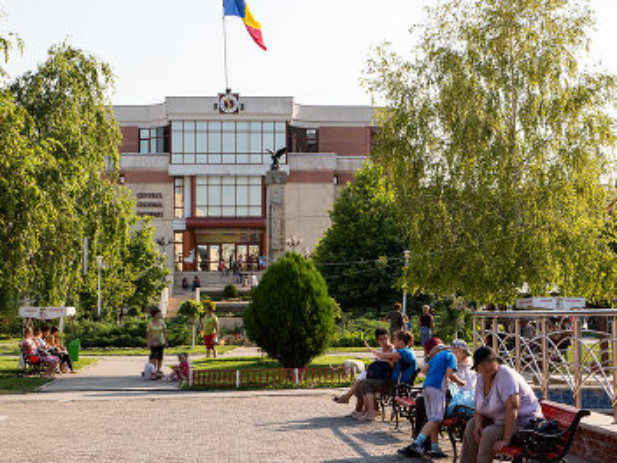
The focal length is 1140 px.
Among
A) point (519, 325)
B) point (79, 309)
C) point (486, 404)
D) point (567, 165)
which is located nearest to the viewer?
point (486, 404)

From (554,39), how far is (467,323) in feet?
42.5

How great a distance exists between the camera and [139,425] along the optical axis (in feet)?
59.1

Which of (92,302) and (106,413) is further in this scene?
(92,302)

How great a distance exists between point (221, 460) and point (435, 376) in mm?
2868

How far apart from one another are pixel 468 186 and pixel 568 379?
1985 centimetres

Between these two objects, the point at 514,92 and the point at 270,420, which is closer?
the point at 270,420

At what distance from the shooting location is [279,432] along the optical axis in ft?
54.8

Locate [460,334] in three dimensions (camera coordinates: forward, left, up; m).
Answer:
(37.12, -4.83, -3.27)

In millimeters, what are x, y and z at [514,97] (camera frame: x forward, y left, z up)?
(34532, -6119, 4000)

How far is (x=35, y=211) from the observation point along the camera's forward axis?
2658 centimetres

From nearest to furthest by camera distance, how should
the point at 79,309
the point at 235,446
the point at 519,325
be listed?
1. the point at 235,446
2. the point at 519,325
3. the point at 79,309

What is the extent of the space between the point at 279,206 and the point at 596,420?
44392 millimetres

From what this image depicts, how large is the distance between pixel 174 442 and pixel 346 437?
2383mm

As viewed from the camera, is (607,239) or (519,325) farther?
(607,239)

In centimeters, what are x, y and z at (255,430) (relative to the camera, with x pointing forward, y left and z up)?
(1700, 79, -294)

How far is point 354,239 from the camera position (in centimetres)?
6702

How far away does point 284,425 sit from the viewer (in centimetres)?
1767

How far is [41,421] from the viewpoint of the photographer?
739 inches

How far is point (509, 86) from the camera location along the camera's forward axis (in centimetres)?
3439

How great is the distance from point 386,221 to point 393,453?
53.1m

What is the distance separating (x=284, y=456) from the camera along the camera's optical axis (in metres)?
14.0

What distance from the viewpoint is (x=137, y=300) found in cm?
6210
